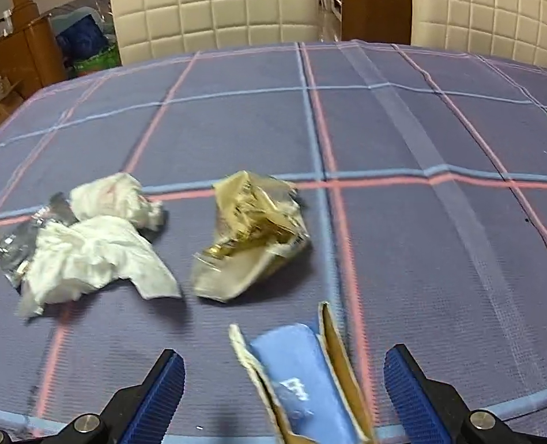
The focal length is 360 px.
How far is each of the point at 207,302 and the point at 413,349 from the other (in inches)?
4.08

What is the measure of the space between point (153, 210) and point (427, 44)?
0.666 m

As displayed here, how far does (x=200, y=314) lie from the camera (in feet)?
0.555

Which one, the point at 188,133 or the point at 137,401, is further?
the point at 188,133

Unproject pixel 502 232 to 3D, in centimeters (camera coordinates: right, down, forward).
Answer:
(14.7, 0.3, 19.4)

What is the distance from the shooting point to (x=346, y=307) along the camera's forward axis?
16.6 cm

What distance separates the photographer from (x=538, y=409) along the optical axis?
11.3 centimetres

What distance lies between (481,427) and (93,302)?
190mm

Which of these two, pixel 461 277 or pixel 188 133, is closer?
pixel 461 277

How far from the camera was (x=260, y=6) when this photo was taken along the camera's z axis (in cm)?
56.2

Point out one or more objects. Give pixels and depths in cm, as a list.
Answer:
- tissue (100, 249): 17.6 cm
- torn blue-and-brown carton (313, 416): 12.3 cm

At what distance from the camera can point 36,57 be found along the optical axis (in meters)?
1.647

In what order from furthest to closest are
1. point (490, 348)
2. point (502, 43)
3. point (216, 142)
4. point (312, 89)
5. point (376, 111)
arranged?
1. point (502, 43)
2. point (312, 89)
3. point (376, 111)
4. point (216, 142)
5. point (490, 348)

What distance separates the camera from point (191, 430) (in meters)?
0.127

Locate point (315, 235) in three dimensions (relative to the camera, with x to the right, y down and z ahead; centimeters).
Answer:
(2.4, 0.7, 20.2)

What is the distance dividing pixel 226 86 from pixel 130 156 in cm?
14.9

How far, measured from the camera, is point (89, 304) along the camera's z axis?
0.177 metres

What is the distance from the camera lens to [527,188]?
224mm
